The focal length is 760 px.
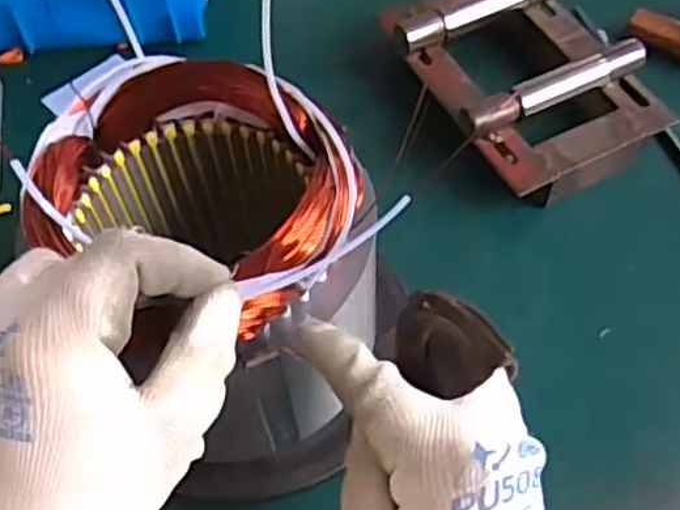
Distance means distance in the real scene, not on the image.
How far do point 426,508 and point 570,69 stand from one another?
1.242 ft

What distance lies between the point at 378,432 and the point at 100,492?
0.09m

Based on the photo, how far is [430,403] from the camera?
0.818ft

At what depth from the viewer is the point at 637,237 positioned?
0.51m

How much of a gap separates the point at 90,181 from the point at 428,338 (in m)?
0.18

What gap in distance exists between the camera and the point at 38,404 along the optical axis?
8.77 inches

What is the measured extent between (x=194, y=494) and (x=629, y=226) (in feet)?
1.09

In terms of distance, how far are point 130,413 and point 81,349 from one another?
0.081 feet

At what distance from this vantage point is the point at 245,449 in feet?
1.29

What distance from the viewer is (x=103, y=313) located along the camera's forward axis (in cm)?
23.5

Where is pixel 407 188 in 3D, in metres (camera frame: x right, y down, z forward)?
(0.047, -0.045, 0.536)

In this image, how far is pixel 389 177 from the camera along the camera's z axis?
544 millimetres

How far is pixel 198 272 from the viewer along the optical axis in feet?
0.87

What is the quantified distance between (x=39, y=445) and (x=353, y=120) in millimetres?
390

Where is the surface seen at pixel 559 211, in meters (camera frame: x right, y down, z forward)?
(0.152, -0.029, 0.527)

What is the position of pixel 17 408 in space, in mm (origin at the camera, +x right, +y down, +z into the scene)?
(-94, 45, 224)

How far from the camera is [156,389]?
24.6 cm

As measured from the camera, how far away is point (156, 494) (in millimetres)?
244
